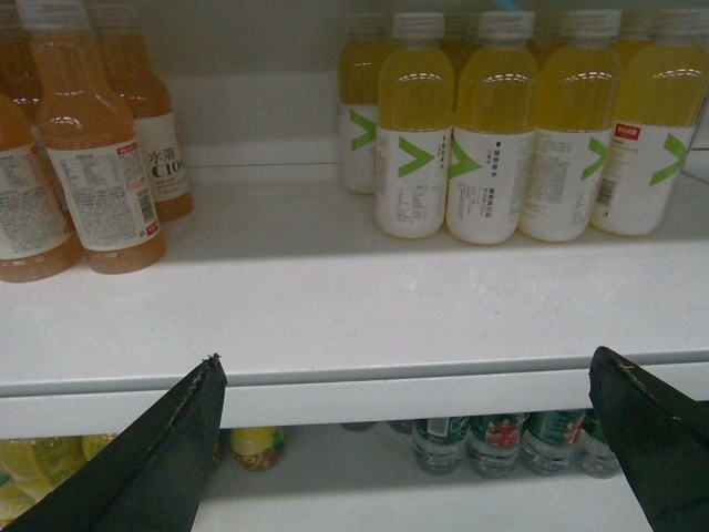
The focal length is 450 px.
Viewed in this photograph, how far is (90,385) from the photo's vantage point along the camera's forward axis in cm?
27.1

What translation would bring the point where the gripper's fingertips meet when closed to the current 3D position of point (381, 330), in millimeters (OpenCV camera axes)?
(3, 14, 209)

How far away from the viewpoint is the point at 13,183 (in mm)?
333

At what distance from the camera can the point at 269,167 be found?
54.6cm

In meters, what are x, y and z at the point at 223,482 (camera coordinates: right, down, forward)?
(-0.169, 0.247, 0.534)

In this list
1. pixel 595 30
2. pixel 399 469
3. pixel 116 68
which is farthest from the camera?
pixel 399 469

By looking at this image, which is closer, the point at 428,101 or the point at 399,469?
the point at 428,101

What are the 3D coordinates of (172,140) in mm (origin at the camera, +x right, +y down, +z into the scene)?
(-191, -137, 442)

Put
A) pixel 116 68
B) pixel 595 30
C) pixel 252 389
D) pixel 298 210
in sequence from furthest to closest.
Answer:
pixel 298 210, pixel 116 68, pixel 595 30, pixel 252 389

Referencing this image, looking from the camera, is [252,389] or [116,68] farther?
[116,68]

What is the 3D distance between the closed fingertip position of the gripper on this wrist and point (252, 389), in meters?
0.196

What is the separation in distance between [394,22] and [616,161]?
22.7cm

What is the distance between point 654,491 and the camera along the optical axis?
0.273 feet

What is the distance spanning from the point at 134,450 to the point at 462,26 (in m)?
0.424

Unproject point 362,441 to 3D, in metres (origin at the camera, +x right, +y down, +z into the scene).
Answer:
(-0.002, 0.215, 0.584)

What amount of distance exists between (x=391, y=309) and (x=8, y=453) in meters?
0.359

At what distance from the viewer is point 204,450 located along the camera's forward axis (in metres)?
0.087

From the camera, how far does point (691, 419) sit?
0.249 feet

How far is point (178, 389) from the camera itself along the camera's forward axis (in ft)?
0.278

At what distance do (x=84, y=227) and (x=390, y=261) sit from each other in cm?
25.0

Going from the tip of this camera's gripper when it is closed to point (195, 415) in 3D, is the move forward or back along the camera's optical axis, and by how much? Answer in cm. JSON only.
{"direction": "back", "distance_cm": 1.8}

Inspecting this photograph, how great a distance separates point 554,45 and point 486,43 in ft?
0.212

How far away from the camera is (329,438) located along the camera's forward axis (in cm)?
58.9

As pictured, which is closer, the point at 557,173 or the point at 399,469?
the point at 557,173

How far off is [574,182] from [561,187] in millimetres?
11

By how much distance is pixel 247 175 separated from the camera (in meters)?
0.551

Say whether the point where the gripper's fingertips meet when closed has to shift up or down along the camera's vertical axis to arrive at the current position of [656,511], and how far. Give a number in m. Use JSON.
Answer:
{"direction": "down", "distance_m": 0.022}
